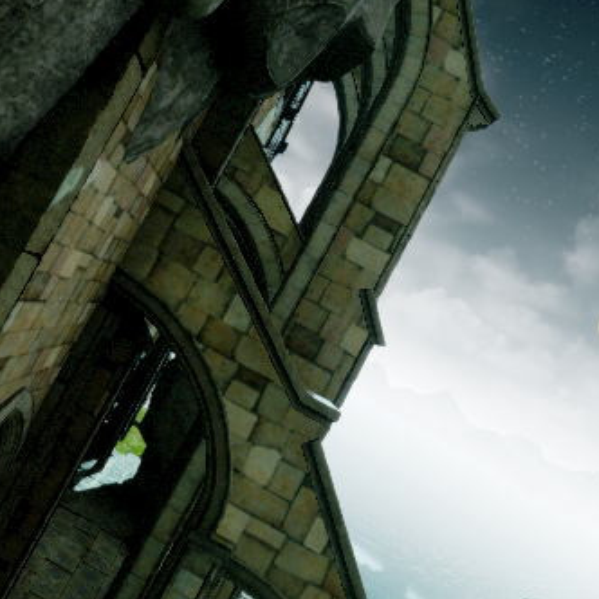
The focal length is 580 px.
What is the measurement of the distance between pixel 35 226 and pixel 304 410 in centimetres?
572

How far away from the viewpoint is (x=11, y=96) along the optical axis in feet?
17.2

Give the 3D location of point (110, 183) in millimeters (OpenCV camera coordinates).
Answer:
(-2406, -1489, 7040)

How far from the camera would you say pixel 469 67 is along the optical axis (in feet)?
48.5

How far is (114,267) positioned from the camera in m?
9.55

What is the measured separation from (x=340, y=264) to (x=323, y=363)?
8.07ft

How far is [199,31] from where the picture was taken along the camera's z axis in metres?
6.68

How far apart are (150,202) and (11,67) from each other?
4.58 m

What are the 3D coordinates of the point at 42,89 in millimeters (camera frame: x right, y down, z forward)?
(-2594, -2126, 5453)

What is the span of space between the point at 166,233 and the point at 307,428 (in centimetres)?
413

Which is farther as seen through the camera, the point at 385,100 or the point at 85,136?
the point at 385,100

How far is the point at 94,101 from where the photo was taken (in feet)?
18.9

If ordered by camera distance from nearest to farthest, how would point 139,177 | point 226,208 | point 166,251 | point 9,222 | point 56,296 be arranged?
point 9,222 → point 56,296 → point 139,177 → point 166,251 → point 226,208

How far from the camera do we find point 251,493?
994 centimetres

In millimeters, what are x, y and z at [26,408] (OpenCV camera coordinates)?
(-4202, 1666, 8517)

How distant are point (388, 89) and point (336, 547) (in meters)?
10.6

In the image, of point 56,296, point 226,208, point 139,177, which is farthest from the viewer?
point 226,208

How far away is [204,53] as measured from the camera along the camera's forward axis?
694 cm

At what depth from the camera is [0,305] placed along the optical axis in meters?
5.85

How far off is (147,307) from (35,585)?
8712mm

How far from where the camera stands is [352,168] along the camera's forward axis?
14376 mm

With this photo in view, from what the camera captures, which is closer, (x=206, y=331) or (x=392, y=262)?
(x=206, y=331)

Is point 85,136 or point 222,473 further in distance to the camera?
point 222,473
